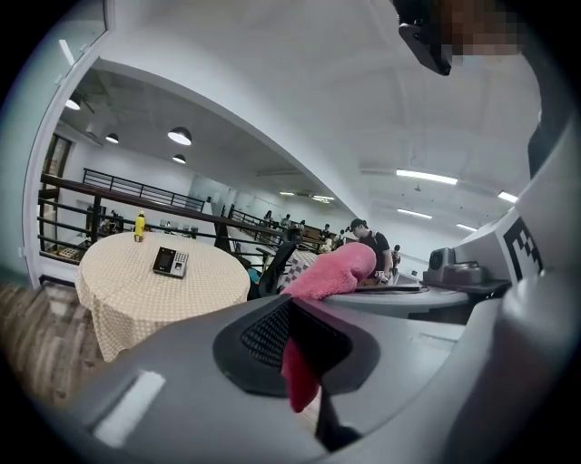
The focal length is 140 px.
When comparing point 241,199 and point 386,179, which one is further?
point 241,199

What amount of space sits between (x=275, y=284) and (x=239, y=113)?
2179 mm

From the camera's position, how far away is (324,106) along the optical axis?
7.674 ft

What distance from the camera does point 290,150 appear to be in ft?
6.947

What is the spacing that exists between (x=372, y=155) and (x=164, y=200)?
8.901 metres

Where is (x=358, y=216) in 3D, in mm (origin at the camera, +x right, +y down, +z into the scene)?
(2679, -556, 5201)

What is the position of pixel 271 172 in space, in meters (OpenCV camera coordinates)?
(-1.067, -3.105, 7.052)

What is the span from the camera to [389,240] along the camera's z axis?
19.030 ft

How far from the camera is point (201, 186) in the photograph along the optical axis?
6741mm

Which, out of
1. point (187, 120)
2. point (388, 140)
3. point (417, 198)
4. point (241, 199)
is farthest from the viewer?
point (241, 199)

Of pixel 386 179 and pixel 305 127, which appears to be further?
pixel 386 179

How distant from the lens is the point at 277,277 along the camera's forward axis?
149.9cm

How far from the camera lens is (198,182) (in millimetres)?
6602

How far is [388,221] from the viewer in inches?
236.09

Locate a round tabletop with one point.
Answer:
[137,300]

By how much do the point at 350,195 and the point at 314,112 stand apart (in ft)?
9.226

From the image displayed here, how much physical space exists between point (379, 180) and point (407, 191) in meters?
1.286

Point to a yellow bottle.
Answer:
(141, 226)

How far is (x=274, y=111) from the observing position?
1.767 m
